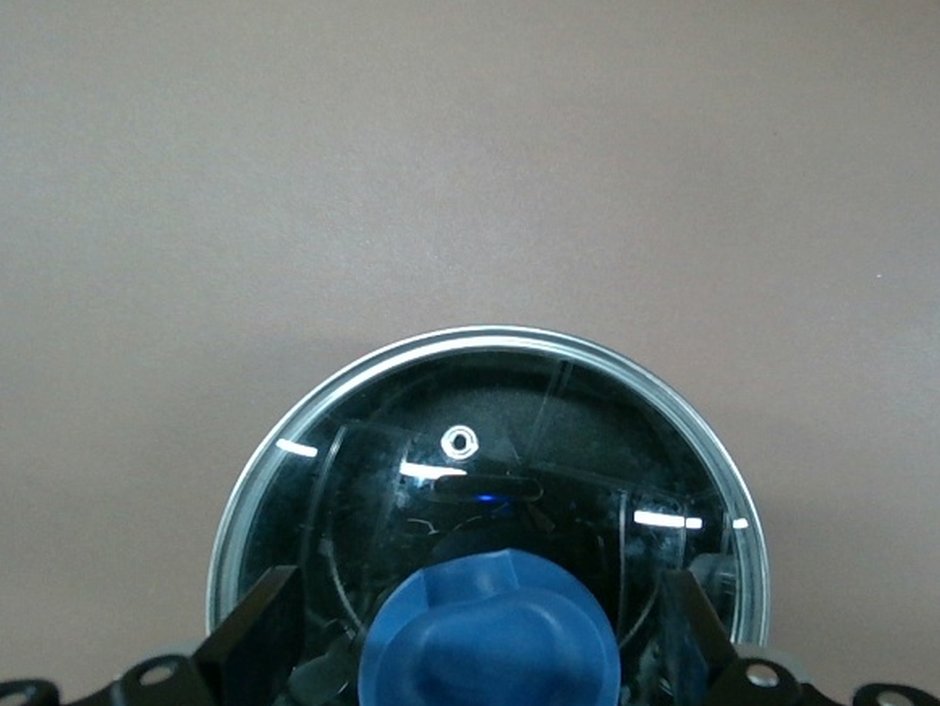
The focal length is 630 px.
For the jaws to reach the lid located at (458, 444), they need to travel 1.0 centimeters to the left, 2.9 centimeters up and 3.4 centimeters forward.
